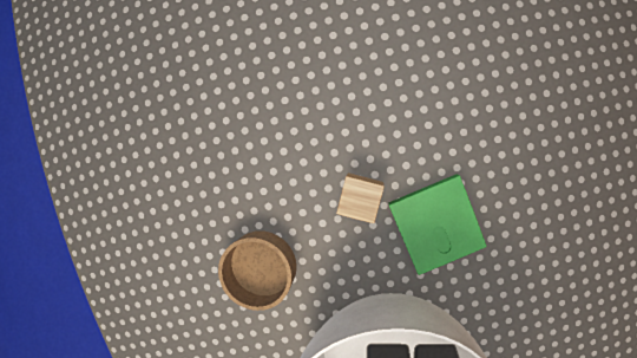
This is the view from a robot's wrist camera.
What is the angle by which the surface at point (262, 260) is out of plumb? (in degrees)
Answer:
90
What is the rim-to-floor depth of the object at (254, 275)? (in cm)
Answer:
2.8
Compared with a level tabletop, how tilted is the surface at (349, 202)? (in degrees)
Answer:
0
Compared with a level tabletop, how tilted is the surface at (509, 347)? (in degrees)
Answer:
0
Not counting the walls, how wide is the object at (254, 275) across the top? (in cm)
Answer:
5.9
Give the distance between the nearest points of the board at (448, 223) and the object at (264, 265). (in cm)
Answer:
9.7
